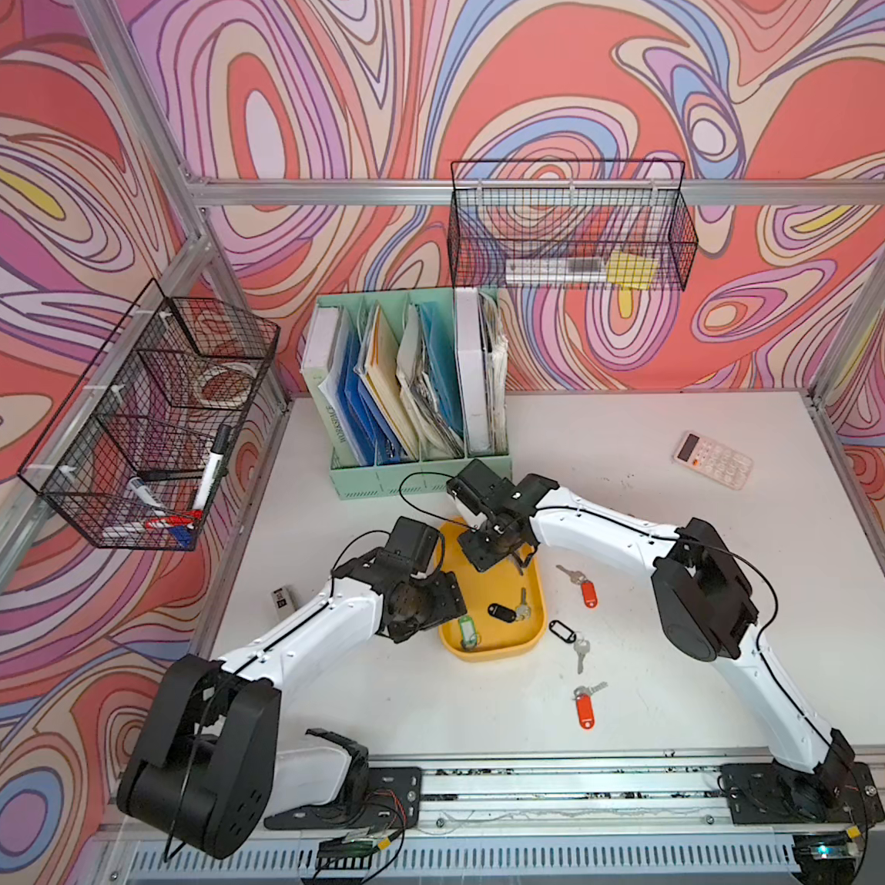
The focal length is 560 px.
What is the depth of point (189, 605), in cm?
94.8
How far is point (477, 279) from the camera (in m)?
1.062
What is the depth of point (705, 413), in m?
1.238
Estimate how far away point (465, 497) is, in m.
0.781
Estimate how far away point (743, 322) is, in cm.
114.0
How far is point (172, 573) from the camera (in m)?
0.899
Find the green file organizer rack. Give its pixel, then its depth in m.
(407, 388), 0.937 m
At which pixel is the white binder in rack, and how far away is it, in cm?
(471, 370), 95.4 cm
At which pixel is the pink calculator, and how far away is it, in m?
(714, 460), 1.098 m
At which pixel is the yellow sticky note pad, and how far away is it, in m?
(625, 269), 0.931 m
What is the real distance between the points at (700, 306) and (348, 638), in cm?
89.1
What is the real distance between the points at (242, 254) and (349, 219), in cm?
21.0
